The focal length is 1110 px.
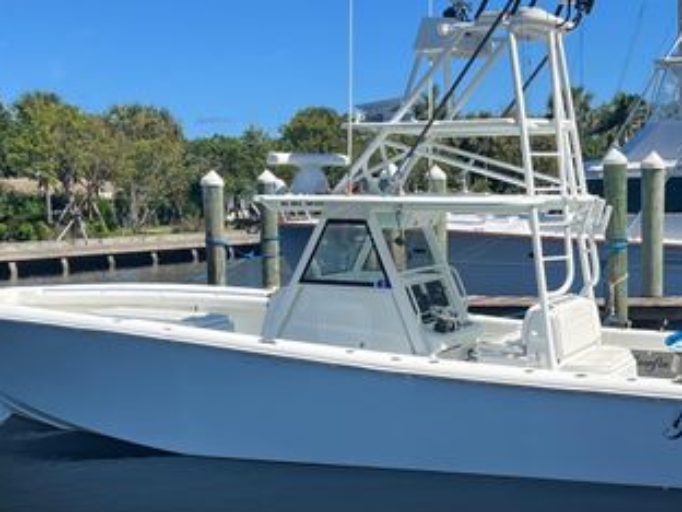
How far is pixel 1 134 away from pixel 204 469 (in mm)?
44328

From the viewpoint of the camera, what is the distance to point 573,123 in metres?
9.72

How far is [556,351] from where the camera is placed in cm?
913

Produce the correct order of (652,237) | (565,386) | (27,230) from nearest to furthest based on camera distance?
(565,386)
(652,237)
(27,230)

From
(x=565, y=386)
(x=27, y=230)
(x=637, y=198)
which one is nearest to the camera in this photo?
(x=565, y=386)

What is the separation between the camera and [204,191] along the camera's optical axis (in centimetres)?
1639

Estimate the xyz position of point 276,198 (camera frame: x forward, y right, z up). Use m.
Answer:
(9.91, -0.56, 0.51)

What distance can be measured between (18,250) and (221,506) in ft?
103

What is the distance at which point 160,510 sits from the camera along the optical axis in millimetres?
8915

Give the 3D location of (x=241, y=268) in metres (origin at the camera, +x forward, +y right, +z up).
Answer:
(33.16, -2.90, -0.36)

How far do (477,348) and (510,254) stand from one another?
9889 millimetres

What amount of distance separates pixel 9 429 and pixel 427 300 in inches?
195

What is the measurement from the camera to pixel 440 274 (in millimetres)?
10249

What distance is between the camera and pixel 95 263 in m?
41.3

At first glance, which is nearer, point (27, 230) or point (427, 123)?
point (427, 123)

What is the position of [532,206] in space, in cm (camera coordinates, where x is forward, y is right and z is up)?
(887, 154, 40)

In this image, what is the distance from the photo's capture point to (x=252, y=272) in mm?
31386

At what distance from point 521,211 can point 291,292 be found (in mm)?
2166

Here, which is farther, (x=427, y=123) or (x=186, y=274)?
(x=186, y=274)

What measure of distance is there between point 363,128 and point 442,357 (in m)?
2.18

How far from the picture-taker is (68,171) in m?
49.3

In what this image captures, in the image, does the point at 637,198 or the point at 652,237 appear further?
the point at 637,198

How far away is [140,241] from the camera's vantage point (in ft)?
142
